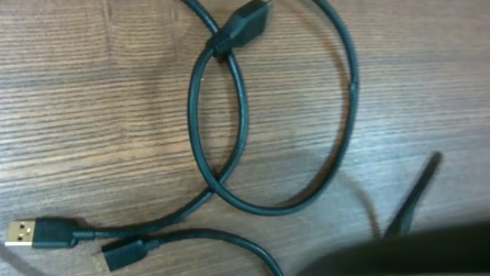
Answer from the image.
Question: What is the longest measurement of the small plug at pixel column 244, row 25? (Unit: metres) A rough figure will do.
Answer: Judging from the image, the small plug at pixel column 244, row 25 is about 0.04 metres long.

